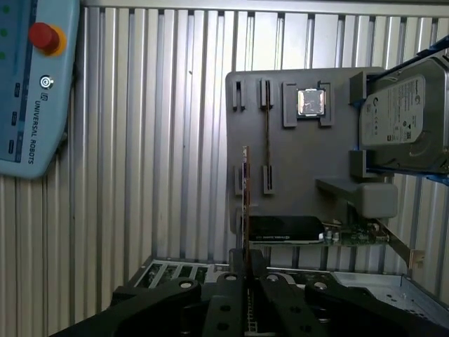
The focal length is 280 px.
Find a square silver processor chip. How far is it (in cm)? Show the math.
Position in the image: (311, 98)
Opposite edges: (311, 88), (311, 116)
Apparent span = 116 - 88 = 28 px
Real span ≈ 3.4 cm
Depth = focal length × real span / apparent span = 280 × 3.4 / 28 = 34.0 cm
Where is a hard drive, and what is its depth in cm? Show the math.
Position in the image: (404, 119)
Opposite edges: (404, 67), (404, 172)
Apparent span = 172 - 67 = 105 px
Real span ≈ 9.9 cm
Depth = focal length × real span / apparent span = 280 × 9.9 / 105 = 26.4 cm
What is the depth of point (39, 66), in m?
0.333
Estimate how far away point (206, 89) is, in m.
0.366
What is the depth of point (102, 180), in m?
0.379
